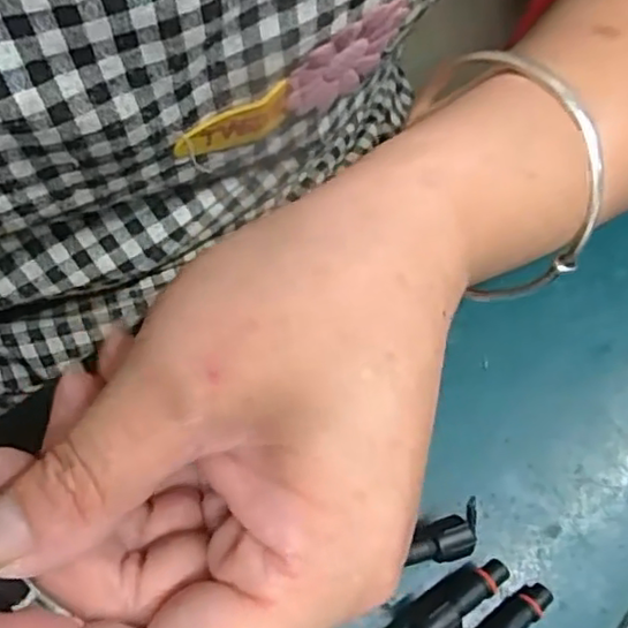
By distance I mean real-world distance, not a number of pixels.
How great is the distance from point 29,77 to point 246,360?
0.08 m

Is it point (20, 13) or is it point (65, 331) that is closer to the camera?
point (20, 13)

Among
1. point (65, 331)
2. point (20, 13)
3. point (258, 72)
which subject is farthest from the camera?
point (65, 331)

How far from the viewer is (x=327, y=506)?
0.390 feet

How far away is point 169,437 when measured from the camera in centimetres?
12.5

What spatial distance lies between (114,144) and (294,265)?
0.07m

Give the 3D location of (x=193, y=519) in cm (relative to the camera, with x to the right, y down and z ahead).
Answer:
(-2.8, 4.7, 15.3)

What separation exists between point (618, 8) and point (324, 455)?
0.516 ft

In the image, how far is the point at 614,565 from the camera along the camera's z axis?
24.1 cm

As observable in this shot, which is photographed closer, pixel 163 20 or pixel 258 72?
pixel 163 20

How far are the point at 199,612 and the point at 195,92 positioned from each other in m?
0.12

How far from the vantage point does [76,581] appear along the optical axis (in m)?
0.13

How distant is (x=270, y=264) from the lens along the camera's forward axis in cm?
13.4

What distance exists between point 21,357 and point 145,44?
143mm

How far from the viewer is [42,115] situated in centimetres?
16.0

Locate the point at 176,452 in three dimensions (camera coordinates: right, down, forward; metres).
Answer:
(-0.026, 0.026, 0.129)

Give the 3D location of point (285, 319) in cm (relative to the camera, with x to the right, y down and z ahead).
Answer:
(-0.5, 0.2, 12.6)

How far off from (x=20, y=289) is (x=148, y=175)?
60mm

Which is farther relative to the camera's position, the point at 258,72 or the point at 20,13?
the point at 258,72

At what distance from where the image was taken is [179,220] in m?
0.23

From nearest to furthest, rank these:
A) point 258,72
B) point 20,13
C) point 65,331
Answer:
point 20,13
point 258,72
point 65,331

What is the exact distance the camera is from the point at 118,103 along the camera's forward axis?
0.556 feet

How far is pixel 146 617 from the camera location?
0.13m
